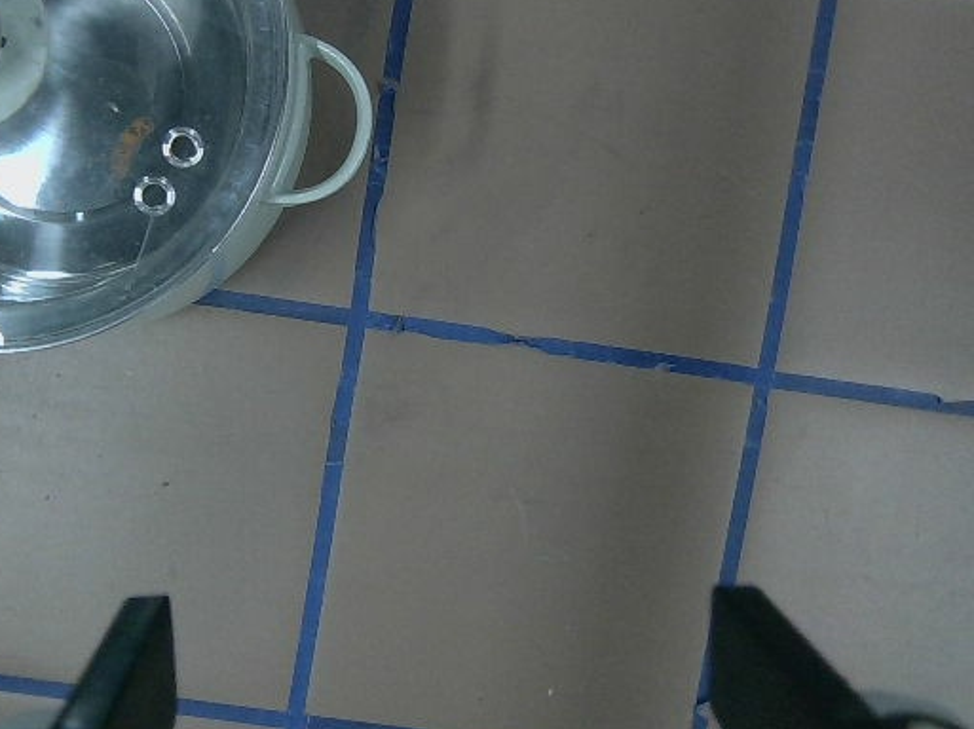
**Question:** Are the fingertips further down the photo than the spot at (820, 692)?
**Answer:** No

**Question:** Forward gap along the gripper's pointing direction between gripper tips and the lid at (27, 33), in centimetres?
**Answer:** Roughly 16.4 centimetres

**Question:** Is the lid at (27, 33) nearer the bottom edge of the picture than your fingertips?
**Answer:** No

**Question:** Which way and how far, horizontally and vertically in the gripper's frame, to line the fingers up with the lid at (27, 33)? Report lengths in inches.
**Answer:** 5.2 inches left / 5.1 inches up

